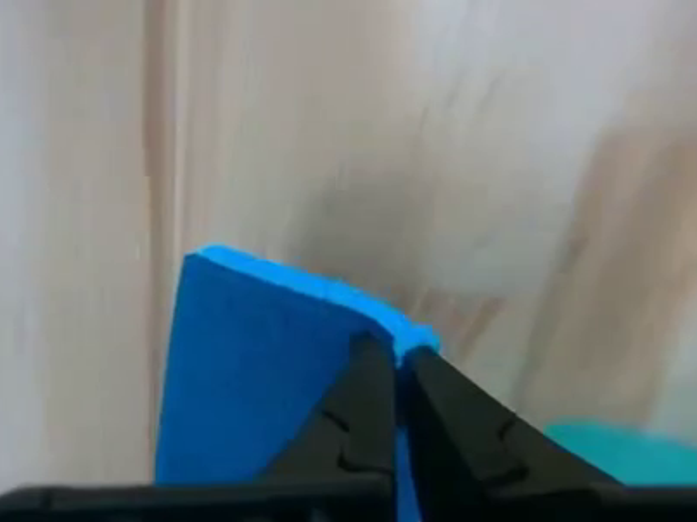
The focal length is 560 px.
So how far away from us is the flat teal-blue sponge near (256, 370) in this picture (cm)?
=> 11.7 cm.
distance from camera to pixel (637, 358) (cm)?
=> 15.4 cm.
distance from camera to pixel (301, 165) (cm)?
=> 12.9 cm.
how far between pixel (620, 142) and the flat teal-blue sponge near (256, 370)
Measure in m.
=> 0.098 m.
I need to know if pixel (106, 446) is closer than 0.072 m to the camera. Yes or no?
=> No.
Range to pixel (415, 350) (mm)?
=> 101 mm.
